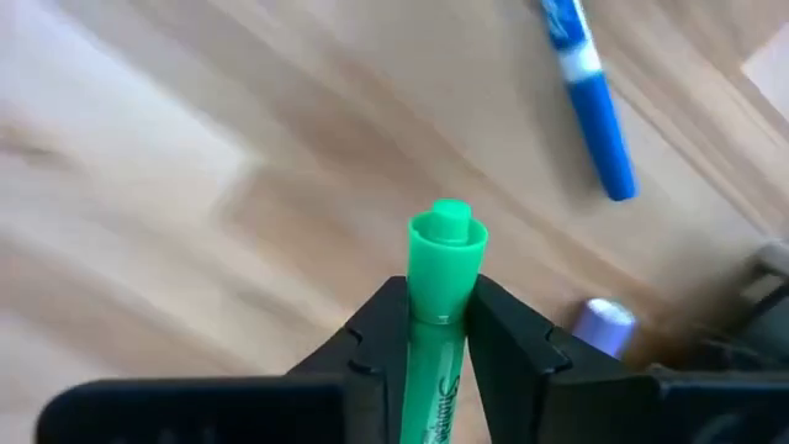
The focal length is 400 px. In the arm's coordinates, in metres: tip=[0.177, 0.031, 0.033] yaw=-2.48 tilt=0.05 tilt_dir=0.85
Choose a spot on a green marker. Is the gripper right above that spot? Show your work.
Green marker: at (443, 264)
Going straight down, the gripper lands at: (438, 289)
Offset right in the image ≈ -0.001 m
Offset up in the image ≈ 0.017 m
Image right, in the arm's axes = (cos(yaw), sin(yaw)) = (cos(-2.48), sin(-2.48)) = (-0.789, -0.614)
Image up, in the arm's axes = (-sin(yaw), cos(yaw)) = (0.614, -0.789)
Move = offset right · image right + offset up · image up = -0.001 · (-0.789, -0.614) + 0.017 · (0.614, -0.789) = (0.011, -0.013) m
Goal = tip + move = (0.177, 0.031) + (0.011, -0.013) = (0.188, 0.018) m
Length of the move = √(0.011² + (-0.013)²) = 0.017 m
Lined up (within 0.02 m)? 0.017 < 0.02, so yes
